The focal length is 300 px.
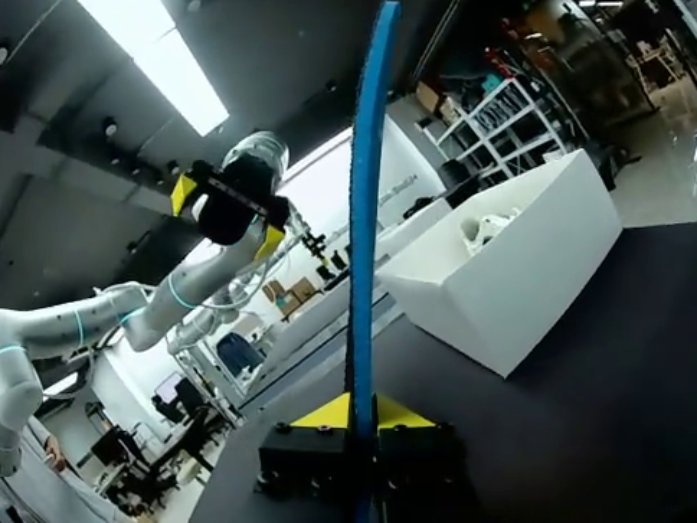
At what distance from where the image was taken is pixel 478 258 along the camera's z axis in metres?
0.281

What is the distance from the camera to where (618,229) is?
0.315m

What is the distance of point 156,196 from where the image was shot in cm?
317.8

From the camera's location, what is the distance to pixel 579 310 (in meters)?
0.280

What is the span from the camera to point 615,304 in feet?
0.770

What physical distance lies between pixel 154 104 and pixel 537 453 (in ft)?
11.538

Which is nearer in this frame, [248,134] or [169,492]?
[169,492]

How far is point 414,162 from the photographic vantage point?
184.77 inches

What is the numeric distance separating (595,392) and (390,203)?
4367mm

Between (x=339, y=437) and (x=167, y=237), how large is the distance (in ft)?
17.823

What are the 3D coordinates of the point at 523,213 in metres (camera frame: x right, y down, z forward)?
(0.187, -0.054, 0.285)

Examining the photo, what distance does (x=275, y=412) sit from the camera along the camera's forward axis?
0.742m

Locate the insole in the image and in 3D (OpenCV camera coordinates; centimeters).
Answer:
(365, 205), at (0.5, -1.6, 8.4)

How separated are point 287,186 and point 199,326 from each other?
11.238 feet

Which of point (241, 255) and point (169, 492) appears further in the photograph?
point (169, 492)

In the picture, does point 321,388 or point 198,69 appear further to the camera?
point 198,69

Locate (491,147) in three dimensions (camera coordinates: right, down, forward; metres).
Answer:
(1.845, -1.527, 3.456)

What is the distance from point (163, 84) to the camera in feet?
4.460
